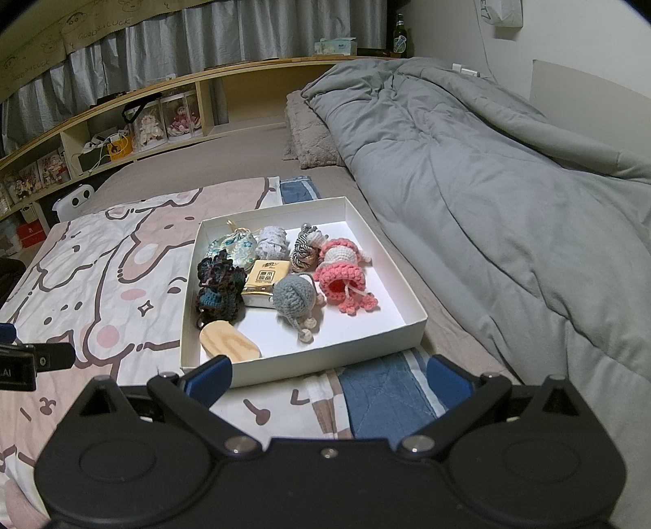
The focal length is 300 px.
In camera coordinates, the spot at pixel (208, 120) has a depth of 1.100 metres.
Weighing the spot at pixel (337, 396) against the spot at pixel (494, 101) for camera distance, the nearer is the spot at pixel (337, 396).
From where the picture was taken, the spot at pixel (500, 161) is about 0.434 metres away.
